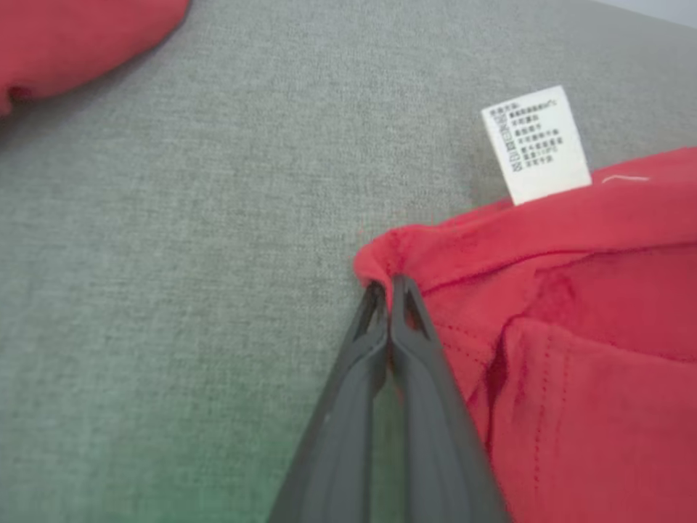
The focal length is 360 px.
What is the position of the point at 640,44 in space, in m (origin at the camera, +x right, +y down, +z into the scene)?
(0.200, -0.150, 0.220)

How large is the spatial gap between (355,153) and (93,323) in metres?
0.097

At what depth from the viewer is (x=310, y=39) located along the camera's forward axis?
169 mm

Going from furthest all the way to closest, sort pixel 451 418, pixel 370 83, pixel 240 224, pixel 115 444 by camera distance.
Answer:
pixel 370 83
pixel 240 224
pixel 115 444
pixel 451 418

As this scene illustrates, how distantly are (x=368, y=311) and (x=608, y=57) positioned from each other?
23.1 cm

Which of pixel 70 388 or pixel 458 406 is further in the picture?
pixel 70 388

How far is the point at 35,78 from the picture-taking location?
0.115m

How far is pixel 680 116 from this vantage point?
172 millimetres

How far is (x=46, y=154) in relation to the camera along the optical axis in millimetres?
124

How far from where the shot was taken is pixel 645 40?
22.7 centimetres

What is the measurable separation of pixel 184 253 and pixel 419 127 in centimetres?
9.9

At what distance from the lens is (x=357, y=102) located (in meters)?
0.147

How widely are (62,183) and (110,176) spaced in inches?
0.56

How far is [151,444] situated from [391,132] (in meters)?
0.127

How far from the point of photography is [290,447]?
0.089 meters

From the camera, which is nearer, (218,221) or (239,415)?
(239,415)

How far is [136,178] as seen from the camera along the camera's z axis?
0.397 ft

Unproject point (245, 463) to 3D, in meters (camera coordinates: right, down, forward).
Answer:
(-0.025, 0.050, 0.087)

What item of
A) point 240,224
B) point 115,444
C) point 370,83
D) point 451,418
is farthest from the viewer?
point 370,83

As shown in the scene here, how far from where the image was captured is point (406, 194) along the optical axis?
0.126 metres

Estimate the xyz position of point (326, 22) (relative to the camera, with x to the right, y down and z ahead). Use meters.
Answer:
(-0.011, -0.118, 0.179)

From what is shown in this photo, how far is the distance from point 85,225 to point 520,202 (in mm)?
136

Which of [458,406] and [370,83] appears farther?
[370,83]
